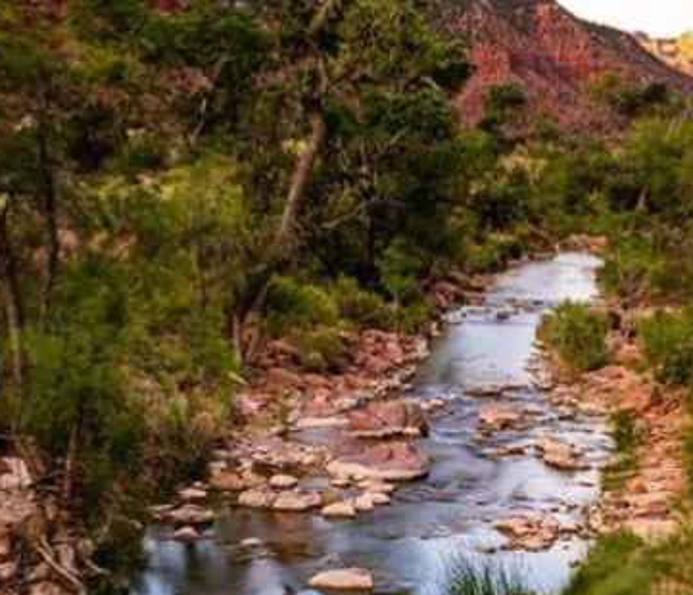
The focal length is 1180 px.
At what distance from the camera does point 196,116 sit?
3145cm

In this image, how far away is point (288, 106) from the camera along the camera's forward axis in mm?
31164

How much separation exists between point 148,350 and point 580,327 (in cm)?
1406

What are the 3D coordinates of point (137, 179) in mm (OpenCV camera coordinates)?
(-2936, -1665, 16539)

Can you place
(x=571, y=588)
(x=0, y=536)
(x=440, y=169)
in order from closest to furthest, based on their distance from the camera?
1. (x=571, y=588)
2. (x=0, y=536)
3. (x=440, y=169)

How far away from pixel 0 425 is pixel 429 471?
7.32 m

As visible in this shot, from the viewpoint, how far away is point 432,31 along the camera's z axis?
104 feet

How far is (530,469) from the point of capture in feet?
70.0

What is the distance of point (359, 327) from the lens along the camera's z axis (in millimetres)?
34349

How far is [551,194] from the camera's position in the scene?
66.5 meters

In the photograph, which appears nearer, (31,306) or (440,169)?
(31,306)

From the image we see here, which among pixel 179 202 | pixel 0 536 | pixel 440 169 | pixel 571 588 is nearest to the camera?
pixel 571 588

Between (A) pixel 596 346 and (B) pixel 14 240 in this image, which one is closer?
(B) pixel 14 240

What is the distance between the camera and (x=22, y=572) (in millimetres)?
14331

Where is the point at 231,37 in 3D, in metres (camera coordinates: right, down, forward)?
(-2.88, -6.50, 29.12)

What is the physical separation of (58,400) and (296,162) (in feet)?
60.6

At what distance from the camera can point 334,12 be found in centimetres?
2811

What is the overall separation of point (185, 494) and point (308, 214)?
14.8 metres

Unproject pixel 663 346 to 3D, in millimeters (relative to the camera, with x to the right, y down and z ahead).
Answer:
(5381, 820, 20050)

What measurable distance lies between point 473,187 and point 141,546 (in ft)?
156

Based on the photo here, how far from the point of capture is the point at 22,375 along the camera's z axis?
47.4ft

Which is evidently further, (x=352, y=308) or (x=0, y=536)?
(x=352, y=308)

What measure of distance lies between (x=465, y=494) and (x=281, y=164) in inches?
555
